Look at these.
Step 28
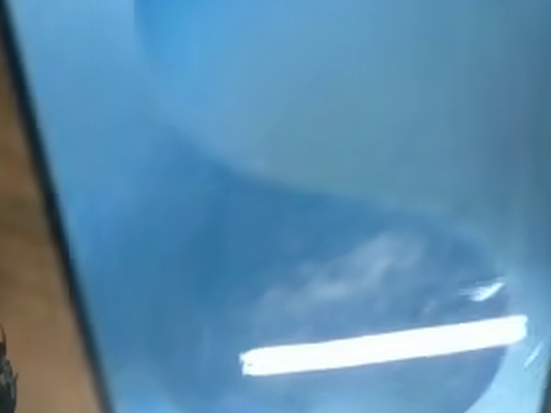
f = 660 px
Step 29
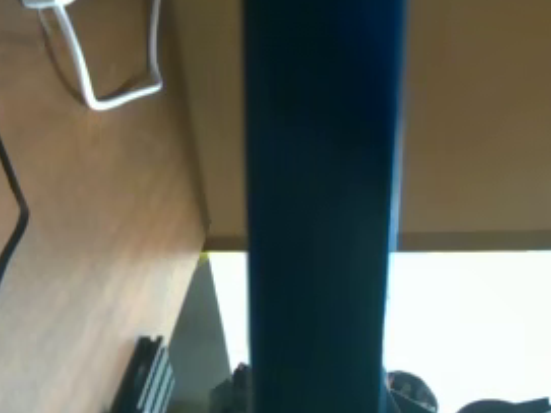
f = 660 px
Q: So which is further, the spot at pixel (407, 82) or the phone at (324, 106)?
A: the spot at pixel (407, 82)
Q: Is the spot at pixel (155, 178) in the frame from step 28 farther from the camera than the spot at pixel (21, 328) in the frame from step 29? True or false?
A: false
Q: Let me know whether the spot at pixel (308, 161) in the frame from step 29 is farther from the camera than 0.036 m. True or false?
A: true
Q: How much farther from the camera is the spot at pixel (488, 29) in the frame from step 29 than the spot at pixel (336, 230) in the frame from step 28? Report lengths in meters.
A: 0.704 m
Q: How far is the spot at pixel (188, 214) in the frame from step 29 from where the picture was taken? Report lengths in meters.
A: about 0.873 m
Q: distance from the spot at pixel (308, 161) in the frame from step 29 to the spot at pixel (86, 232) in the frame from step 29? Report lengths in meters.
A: about 0.526 m
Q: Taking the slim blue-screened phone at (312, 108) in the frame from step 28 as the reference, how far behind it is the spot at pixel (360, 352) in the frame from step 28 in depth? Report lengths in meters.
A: about 0.022 m
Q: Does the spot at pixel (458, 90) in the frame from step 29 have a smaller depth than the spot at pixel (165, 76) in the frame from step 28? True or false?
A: false
